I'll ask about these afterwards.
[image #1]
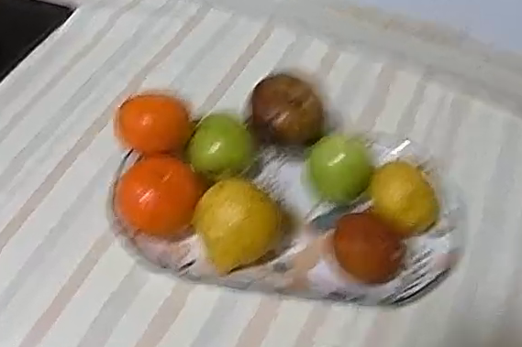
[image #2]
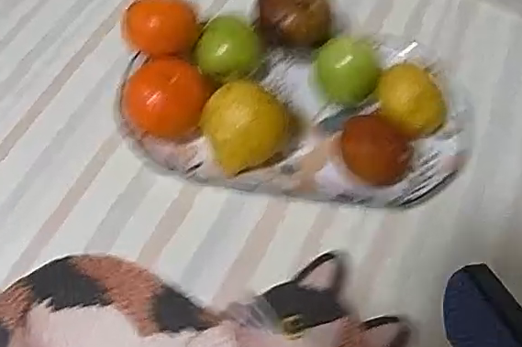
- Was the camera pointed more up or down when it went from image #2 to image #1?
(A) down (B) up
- (B)
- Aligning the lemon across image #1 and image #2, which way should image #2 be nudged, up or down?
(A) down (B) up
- (A)
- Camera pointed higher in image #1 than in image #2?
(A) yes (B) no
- (A)
